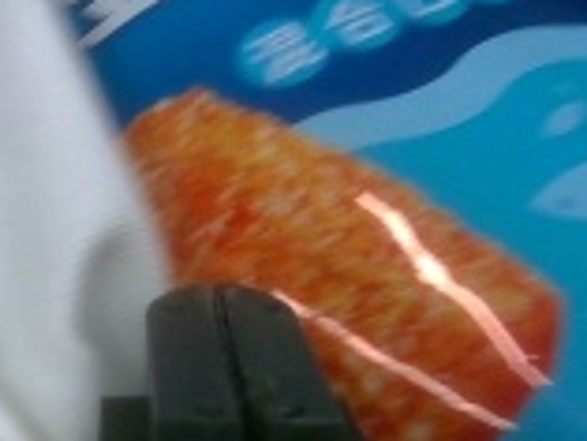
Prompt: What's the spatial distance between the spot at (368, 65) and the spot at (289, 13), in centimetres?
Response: approx. 1.9 centimetres

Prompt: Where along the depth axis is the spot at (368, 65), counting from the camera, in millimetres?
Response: approx. 142 millimetres

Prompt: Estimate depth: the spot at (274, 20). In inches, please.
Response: approx. 5.9 inches

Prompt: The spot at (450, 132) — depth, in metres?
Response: approx. 0.134 metres

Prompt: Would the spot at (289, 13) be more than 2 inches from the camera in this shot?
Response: yes

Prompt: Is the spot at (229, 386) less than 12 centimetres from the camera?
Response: yes

